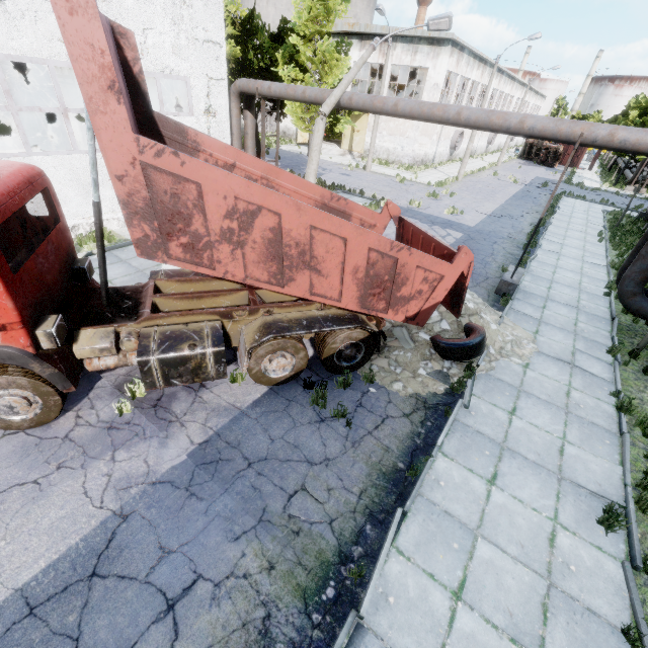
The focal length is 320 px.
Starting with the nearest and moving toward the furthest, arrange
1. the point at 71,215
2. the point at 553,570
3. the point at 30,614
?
the point at 30,614
the point at 553,570
the point at 71,215

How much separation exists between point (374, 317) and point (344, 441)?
8.79 feet

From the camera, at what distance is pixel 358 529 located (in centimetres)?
484

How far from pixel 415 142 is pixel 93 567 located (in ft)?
118

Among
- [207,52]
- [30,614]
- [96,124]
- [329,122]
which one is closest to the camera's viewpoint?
[96,124]

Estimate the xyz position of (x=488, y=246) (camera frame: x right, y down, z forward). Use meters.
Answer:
(8.09, -3.81, 15.92)

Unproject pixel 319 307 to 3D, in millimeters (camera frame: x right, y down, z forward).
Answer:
(-97, -357, 6930)

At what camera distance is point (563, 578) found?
464 centimetres

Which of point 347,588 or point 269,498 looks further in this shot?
point 269,498

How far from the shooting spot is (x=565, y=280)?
13.5 m

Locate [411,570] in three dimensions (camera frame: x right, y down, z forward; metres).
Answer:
(1.22, 3.45, 4.53)

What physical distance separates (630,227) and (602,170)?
39.7 meters

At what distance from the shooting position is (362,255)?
18.1 ft

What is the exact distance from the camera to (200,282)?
7.16m

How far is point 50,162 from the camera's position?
1045cm

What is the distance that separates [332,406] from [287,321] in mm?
1988

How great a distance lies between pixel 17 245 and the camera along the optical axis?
5832 mm

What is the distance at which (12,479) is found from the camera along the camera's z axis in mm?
4934

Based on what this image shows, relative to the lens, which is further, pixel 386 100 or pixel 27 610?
pixel 386 100

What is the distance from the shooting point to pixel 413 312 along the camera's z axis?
6.78 meters

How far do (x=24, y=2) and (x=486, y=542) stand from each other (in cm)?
1633

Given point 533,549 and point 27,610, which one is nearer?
point 27,610

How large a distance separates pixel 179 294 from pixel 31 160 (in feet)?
27.8
